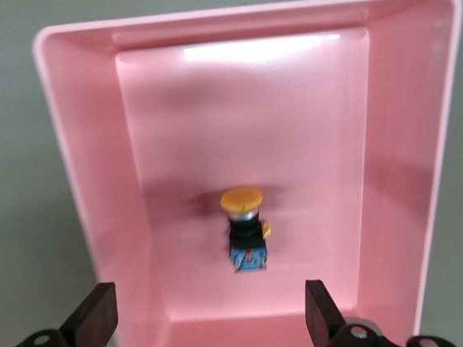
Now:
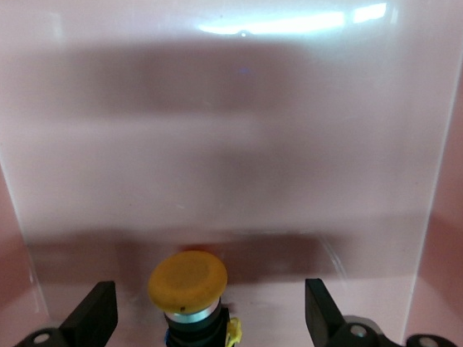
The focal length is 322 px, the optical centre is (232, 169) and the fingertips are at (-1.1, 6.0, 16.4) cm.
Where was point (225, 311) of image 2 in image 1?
[259, 222]
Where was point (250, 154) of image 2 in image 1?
[266, 131]
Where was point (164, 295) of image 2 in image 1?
[230, 205]
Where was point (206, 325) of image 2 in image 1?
[251, 223]
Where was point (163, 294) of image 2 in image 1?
[229, 204]
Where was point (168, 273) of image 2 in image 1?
[230, 195]
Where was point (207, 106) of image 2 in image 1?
[241, 106]
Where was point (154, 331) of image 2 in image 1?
[216, 243]
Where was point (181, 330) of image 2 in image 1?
[238, 226]
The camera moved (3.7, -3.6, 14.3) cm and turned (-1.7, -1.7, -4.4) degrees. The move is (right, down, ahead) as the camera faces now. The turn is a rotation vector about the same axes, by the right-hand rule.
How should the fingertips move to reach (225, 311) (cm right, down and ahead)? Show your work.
In image 1: (259, 222)
Lens distortion: small
Corrected for the turn = (259, 222) rotated by (1.7, 1.7, 4.4) degrees = (265, 215)
Parallax in y = 215 - 311 = -96 px
Pixels from centre = 215 - 169 = 46 px
Depth = (focal length * move down - pixels from centre * move ahead) / parallax = (322 * (-3.6) - 46 * 14.3) / (-96) = (-1159.2 - 657.8) / (-96) = -1817 / (-96) = 18.9 cm
Right of the camera = (x - centre x) * depth / focal length = (225 - 232) * 18.9 / 322 = -0.4 cm
Down from the camera = (y - centre y) * depth / focal length = (311 - 169) * 18.9 / 322 = 8.3 cm
From the fingertips = (right, down, depth) - fingertips = (-0.4, 8.3, 18.9) - (-1.1, 6.0, 16.4) = (0.7, 2.3, 2.5) cm
Would closing now pinch that exact spot? no
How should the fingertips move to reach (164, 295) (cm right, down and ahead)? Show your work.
In image 1: (230, 205)
Lens distortion: small
Corrected for the turn = (230, 205) rotated by (1.7, 1.7, 4.4) degrees = (237, 195)
Parallax in y = 195 - 295 = -100 px
Pixels from centre = 195 - 169 = 26 px
Depth = (focal length * move down - pixels from centre * move ahead) / parallax = (322 * (-3.6) - 26 * 14.3) / (-100) = (-1159.2 - 371.8) / (-100) = -1531 / (-100) = 15.3 cm
Right of the camera = (x - centre x) * depth / focal length = (164 - 232) * 15.3 / 322 = -3.2 cm
Down from the camera = (y - centre y) * depth / focal length = (295 - 169) * 15.3 / 322 = 6.0 cm
From the fingertips = (right, down, depth) - fingertips = (-3.2, 6.0, 15.3) - (-1.1, 6.0, 16.4) = (-2.1, 0.0, -1.1) cm
Would closing now pinch that exact spot? maybe
